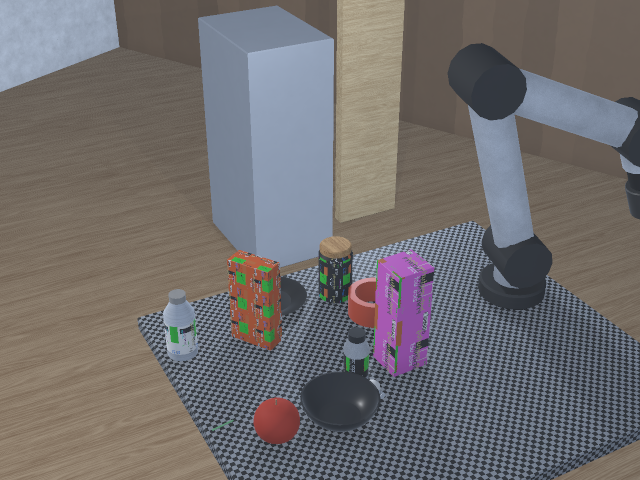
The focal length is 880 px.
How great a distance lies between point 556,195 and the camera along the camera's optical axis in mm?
3712

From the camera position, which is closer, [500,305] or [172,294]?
[172,294]

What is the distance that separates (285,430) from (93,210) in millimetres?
2413

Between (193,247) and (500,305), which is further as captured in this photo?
(193,247)

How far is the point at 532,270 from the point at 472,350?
208 millimetres

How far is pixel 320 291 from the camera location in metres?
1.76

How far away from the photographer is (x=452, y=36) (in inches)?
158.24

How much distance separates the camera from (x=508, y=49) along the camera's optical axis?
3.89m

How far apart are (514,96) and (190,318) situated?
68.3 cm

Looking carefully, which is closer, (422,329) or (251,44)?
(422,329)

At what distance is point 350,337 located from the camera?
1.51 metres

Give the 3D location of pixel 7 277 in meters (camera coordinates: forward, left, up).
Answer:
(3.184, 1.125, -0.135)

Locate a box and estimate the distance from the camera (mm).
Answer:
[255,299], 1592 mm

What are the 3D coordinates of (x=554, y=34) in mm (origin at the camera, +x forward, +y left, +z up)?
(3741, -991, 869)

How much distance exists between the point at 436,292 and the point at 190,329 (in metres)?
0.52

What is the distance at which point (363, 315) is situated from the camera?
168.6 cm

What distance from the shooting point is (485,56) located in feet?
4.93

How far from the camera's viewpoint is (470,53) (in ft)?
5.03
